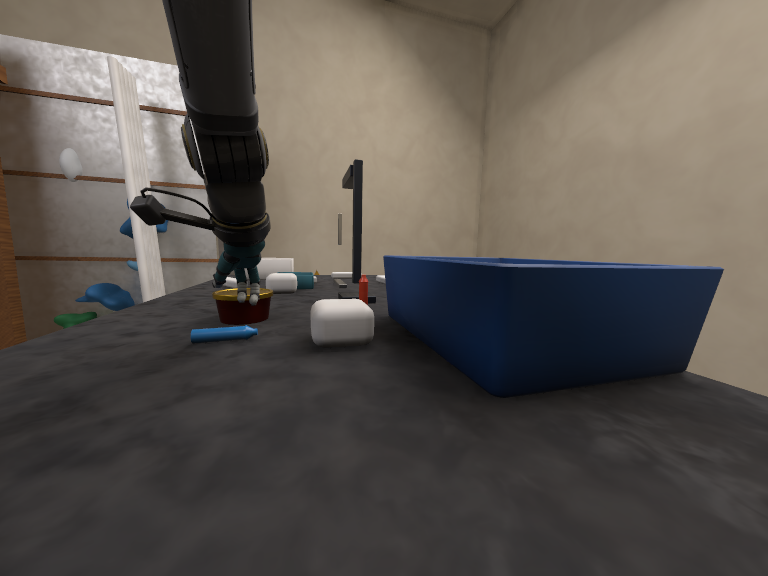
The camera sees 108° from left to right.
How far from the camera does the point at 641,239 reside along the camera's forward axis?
2193 millimetres

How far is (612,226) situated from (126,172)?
369.2 centimetres

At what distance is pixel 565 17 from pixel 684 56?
1.422 meters

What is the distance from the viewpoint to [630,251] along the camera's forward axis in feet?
7.439

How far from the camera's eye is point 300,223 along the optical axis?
3.530 m

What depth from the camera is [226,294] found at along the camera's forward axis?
0.509 m

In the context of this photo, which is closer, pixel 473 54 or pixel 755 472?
pixel 755 472

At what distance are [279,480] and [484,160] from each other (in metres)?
4.618

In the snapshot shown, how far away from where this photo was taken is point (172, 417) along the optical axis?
0.228m

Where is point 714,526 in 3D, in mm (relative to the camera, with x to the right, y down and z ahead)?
(172, 124, 146)

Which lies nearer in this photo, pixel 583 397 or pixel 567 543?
pixel 567 543

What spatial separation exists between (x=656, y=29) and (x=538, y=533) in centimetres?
342.4

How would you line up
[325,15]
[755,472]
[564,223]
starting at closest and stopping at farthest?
[755,472] < [564,223] < [325,15]

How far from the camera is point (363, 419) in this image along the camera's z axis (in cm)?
23.2

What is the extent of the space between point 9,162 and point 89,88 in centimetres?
75.6

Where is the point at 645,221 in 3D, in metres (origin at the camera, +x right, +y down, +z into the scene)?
(2.015, -0.512, 2.166)

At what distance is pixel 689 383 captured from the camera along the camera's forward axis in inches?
12.37

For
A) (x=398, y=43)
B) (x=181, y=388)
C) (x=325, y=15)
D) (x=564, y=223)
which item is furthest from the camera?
(x=398, y=43)

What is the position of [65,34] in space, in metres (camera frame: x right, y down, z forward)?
(-3.081, -2.452, 2.719)

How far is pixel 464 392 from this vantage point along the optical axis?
281 millimetres

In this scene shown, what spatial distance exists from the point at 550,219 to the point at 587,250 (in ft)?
1.819

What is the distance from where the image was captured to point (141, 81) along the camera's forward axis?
2.121m
